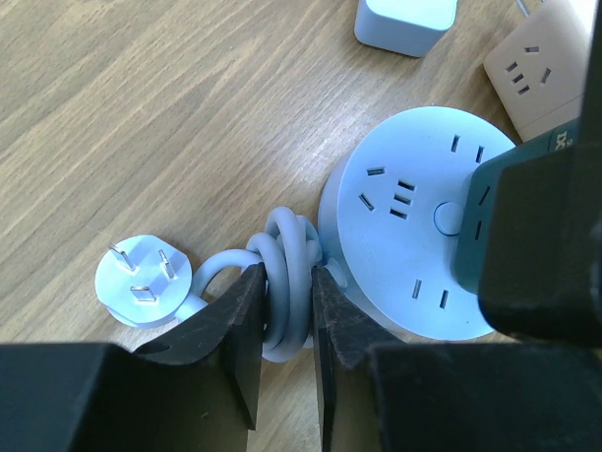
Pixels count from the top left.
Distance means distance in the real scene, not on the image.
Measured point to point, the spot at [491, 335] and the spot at [369, 223] are 93 mm apart.
Measured point to point, the spot at [208, 223] and the spot at [29, 219] are 78 mm apart.
Measured point to point, the spot at [299, 12] and the spot at [161, 242] are 136 mm apart.
